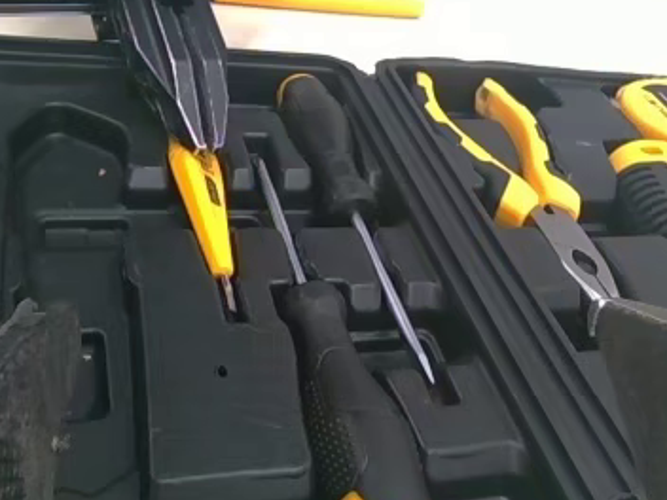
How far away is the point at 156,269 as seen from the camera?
0.692ft

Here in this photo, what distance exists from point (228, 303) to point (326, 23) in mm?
248

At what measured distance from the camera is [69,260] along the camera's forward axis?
21.9 cm

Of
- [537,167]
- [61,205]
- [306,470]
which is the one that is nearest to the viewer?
[306,470]

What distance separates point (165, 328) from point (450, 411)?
79 millimetres

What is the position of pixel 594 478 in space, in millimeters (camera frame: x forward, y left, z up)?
(189, -65, -57)

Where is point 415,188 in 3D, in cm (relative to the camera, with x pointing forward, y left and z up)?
(26.3, -2.8, 2.2)

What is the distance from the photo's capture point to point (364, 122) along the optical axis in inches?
11.50

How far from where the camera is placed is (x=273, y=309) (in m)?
0.21

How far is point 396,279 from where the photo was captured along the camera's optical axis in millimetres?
238

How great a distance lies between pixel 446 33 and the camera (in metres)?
0.44

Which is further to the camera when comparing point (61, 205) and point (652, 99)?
point (652, 99)

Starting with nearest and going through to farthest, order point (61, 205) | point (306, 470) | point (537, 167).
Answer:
point (306, 470)
point (61, 205)
point (537, 167)

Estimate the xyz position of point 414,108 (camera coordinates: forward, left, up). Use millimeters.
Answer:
(298, -31, 57)

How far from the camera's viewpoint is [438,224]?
0.25m

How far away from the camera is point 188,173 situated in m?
0.24

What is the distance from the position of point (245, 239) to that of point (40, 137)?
0.09 meters

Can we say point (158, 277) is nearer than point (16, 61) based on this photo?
Yes

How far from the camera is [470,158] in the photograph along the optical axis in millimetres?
288

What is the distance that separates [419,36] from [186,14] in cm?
20.3

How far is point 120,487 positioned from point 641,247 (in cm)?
19.4

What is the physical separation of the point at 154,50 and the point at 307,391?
0.417 feet

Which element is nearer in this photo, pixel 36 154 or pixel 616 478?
pixel 616 478
